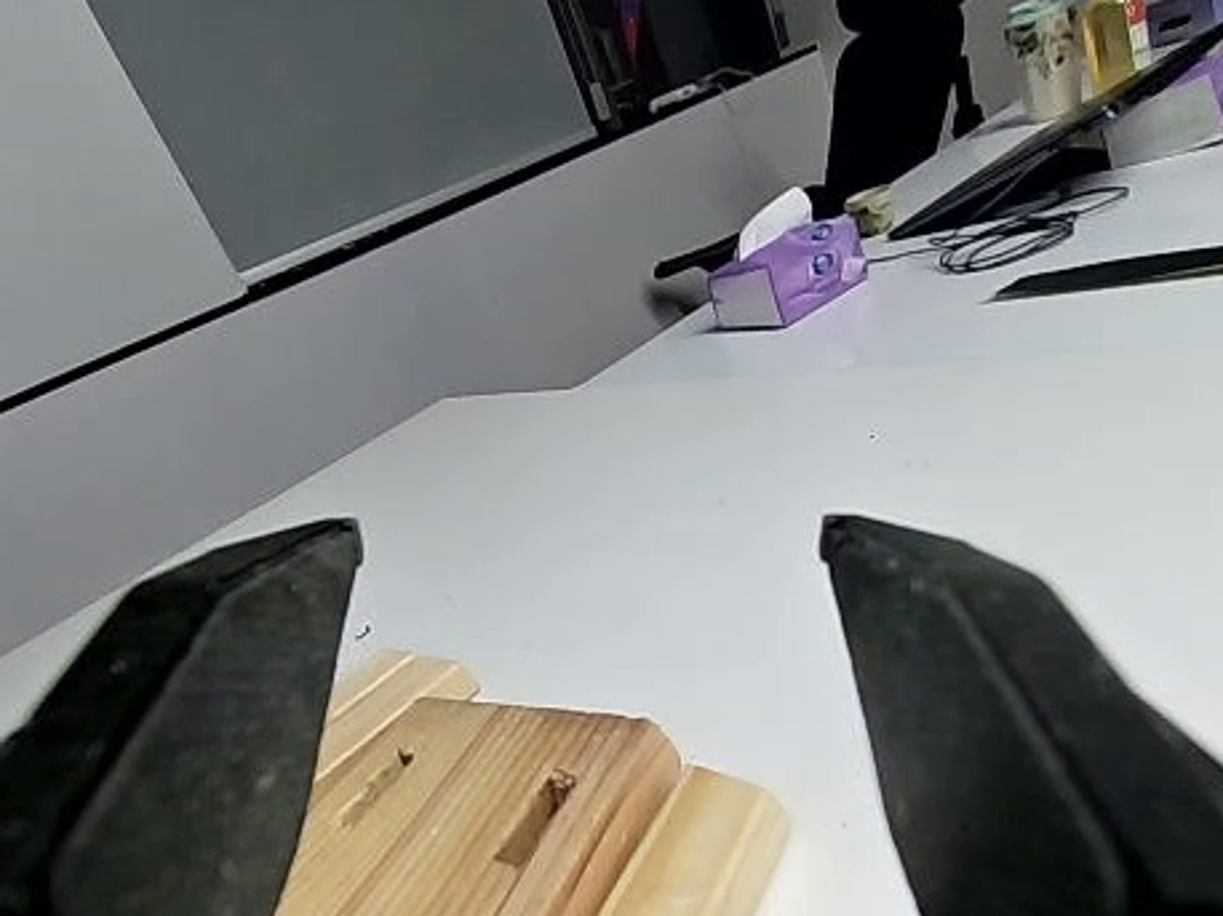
The maximum extent of the purple tissue box near 773,287 is roughly 0.14 m.
The purple tissue box near 773,287 measures 0.07 m across.
